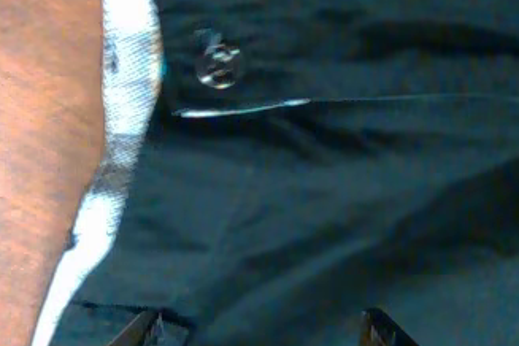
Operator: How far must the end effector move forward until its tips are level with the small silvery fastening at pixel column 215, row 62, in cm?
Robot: About 11.6 centimeters
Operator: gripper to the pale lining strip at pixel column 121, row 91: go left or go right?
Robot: Left
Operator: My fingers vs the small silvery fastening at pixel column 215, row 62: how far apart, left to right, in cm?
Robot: Left 1.9 centimeters
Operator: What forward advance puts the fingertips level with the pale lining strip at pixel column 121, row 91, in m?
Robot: About 0.112 meters
